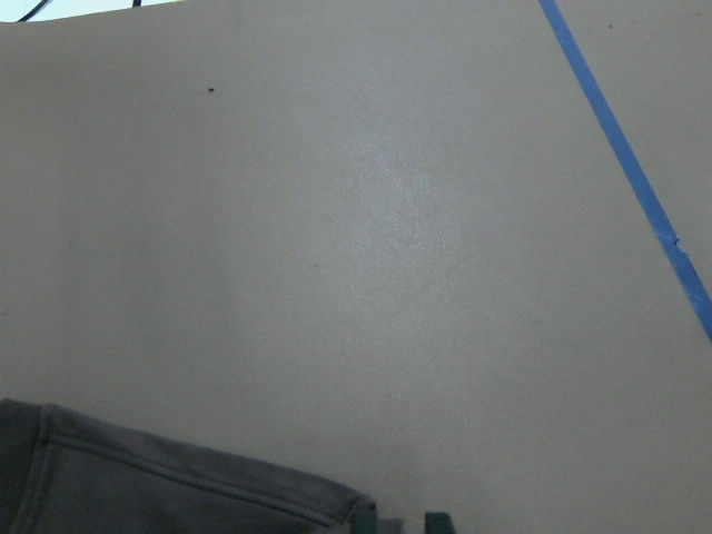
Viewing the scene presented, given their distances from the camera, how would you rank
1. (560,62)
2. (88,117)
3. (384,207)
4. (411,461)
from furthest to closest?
(560,62)
(88,117)
(384,207)
(411,461)

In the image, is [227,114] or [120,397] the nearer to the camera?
[120,397]

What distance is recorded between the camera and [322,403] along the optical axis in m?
0.22

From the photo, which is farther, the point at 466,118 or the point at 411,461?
the point at 466,118

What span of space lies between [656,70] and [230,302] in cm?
28.2

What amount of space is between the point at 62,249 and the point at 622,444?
273 mm

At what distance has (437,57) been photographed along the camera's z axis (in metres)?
0.31

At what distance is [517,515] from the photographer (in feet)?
0.68

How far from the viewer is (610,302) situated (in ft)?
0.80

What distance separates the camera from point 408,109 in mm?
293

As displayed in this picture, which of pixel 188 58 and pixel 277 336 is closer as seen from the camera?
pixel 277 336

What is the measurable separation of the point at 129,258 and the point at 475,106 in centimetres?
20.4

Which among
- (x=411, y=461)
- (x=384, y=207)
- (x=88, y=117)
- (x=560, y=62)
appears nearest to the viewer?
(x=411, y=461)

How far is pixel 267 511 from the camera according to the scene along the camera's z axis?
0.20 meters

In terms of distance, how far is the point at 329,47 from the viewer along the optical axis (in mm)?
313

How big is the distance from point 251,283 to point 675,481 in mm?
202

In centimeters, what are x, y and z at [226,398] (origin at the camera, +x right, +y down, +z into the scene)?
(-5.7, 5.8, 22.4)

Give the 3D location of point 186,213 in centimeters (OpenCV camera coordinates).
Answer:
(-8.7, -2.7, 26.2)

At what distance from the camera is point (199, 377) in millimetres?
228

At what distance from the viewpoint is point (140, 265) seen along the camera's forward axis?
250 mm

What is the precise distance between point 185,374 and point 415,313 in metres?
0.11

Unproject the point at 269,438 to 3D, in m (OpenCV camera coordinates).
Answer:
(-0.037, 0.073, 0.217)

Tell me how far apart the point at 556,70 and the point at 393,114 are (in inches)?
4.10
